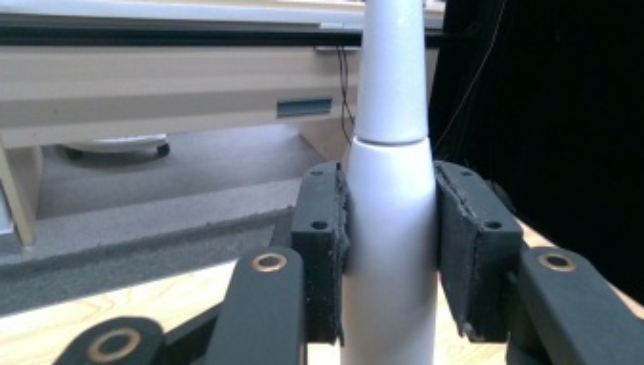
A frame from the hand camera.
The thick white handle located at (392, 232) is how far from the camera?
Roughly 9.0 cm from the viewpoint.
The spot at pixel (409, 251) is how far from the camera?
Roughly 9.2 cm from the viewpoint.
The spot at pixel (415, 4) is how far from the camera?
Roughly 8.7 cm from the viewpoint.
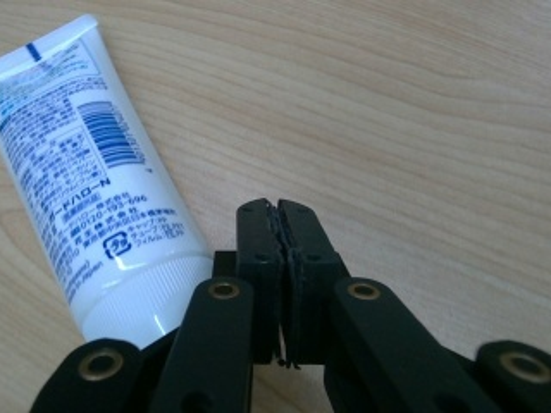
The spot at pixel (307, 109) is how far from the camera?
Roughly 14.8 cm from the viewpoint.
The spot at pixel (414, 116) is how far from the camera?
Roughly 14.7 cm from the viewpoint.
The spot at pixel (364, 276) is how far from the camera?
Roughly 12.4 cm from the viewpoint.
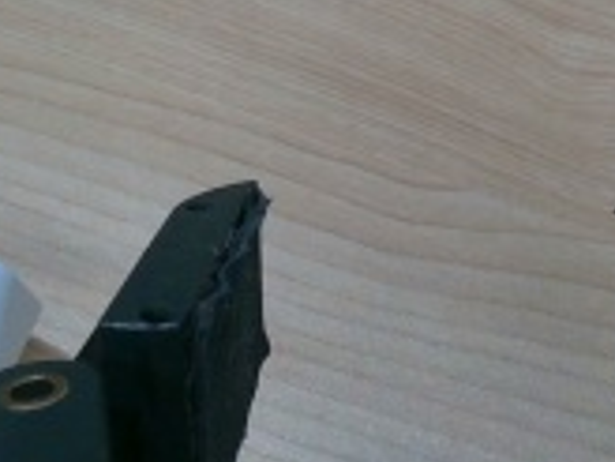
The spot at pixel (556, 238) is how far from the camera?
Roughly 18.0 cm from the viewpoint.
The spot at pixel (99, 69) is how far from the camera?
Roughly 20.3 cm from the viewpoint.
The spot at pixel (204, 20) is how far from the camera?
Roughly 21.2 cm from the viewpoint.
